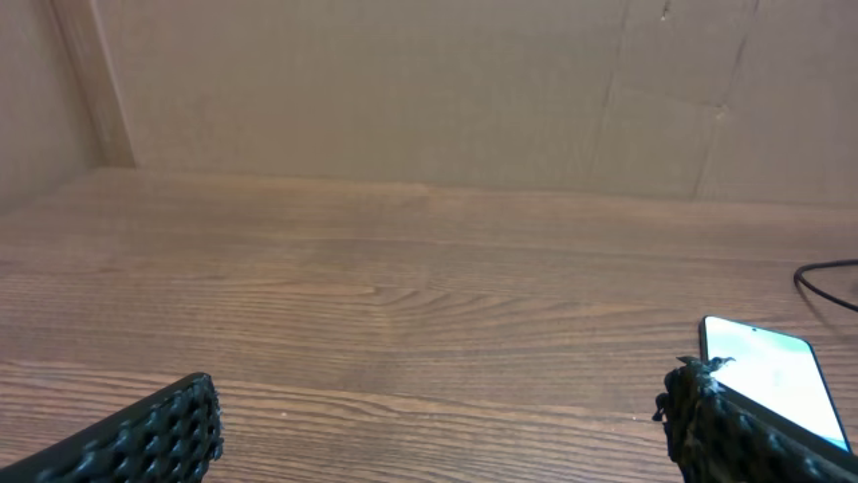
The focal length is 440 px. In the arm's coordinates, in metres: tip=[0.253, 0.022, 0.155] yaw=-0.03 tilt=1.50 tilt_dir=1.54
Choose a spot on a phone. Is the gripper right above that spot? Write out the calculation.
Phone: at (772, 373)
Going straight down, the gripper lands: below the image
Error right in the image ~ 0.256 m
Error up in the image ~ 0.160 m
Image right, in the arm's axes = (cos(yaw), sin(yaw)) = (cos(-0.03), sin(-0.03)) = (1.000, -0.030)
Image up, in the arm's axes = (-sin(yaw), cos(yaw)) = (0.030, 1.000)
Move = error right * image right + error up * image up = 0.256 * (1.000, -0.030) + 0.160 * (0.030, 1.000) = (0.261, 0.152) m
Goal = tip + move = (0.253, 0.022) + (0.261, 0.152) = (0.514, 0.174) m
Distance to move = sqrt(0.261**2 + 0.152**2) = 0.302 m
Lined up (within 0.02 m)? 0.302 >= 0.02, so no
